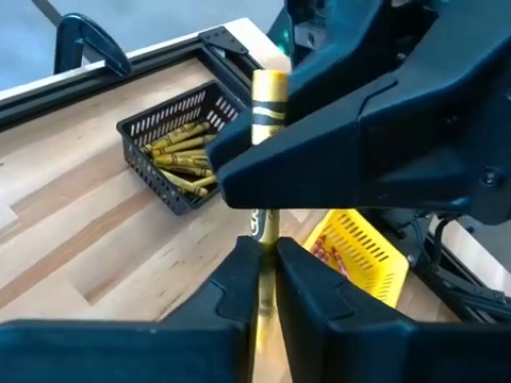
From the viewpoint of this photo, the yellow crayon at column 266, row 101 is 89 mm away.
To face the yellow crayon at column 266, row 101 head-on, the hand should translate 3 mm left and 47 mm up.
